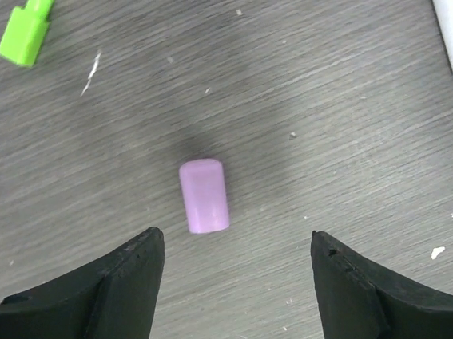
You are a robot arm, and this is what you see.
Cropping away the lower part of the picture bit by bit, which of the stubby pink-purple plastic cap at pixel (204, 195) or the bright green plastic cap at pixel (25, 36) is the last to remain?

the bright green plastic cap

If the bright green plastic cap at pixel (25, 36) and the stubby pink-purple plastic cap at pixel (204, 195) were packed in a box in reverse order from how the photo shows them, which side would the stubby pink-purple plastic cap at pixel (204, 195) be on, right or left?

left

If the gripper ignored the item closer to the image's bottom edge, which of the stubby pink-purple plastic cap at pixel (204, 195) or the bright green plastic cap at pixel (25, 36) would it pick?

the bright green plastic cap

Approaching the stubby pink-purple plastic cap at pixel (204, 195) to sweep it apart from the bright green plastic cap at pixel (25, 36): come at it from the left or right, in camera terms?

left

